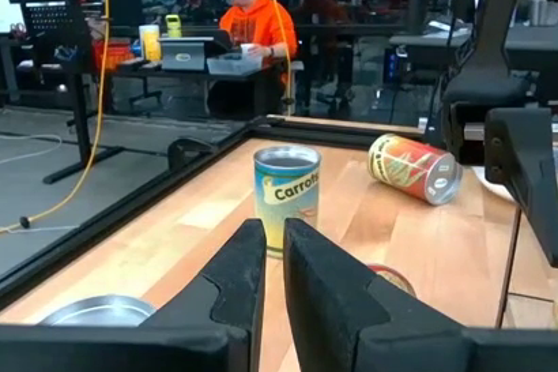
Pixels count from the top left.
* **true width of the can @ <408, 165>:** 67 millimeters
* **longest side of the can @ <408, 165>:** 121 millimeters
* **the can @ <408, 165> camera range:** 558 millimeters
